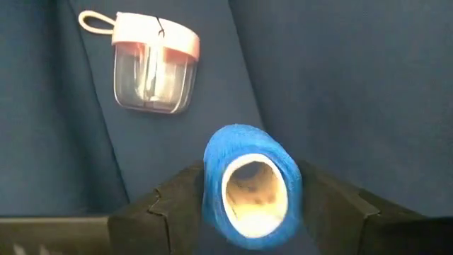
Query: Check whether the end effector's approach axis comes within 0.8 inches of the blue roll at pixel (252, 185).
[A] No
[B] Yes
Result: [B]
